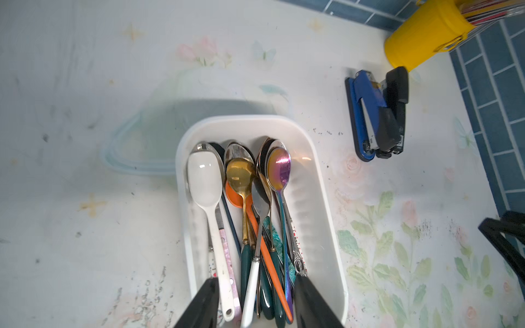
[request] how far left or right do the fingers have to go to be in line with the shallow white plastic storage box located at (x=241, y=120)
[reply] 19 millimetres left or so.
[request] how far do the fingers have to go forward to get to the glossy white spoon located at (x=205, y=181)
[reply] Roughly 123 millimetres ahead of the tips.
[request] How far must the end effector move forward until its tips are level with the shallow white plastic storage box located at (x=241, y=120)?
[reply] 155 millimetres ahead.
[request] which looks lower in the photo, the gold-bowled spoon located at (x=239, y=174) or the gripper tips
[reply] In the photo, the gripper tips appear lower than the gold-bowled spoon located at (x=239, y=174).
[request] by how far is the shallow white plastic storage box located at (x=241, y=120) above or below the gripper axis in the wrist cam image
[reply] That's 43 millimetres up, gripper frame.
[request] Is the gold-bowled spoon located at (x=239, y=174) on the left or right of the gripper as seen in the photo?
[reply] The answer is left.
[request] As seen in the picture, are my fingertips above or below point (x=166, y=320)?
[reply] In the picture, the fingertips are above point (x=166, y=320).
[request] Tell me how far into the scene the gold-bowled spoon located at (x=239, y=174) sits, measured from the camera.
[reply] 235 millimetres.
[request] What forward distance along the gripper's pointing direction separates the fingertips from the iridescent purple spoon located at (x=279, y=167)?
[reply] 166 millimetres more.
